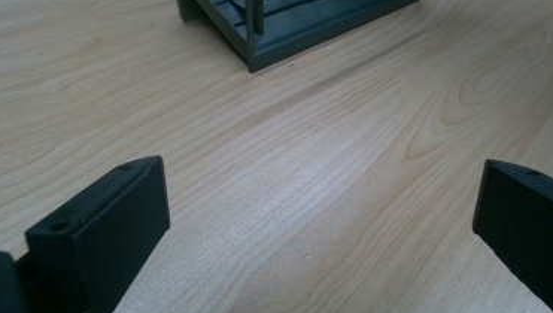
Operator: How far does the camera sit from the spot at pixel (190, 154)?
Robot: Approximately 0.175 m.
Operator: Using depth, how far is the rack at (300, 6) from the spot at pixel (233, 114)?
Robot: Approximately 0.119 m.
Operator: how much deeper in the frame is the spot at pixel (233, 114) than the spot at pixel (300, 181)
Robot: Approximately 0.031 m.
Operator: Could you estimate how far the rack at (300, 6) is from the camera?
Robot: Approximately 0.256 m.
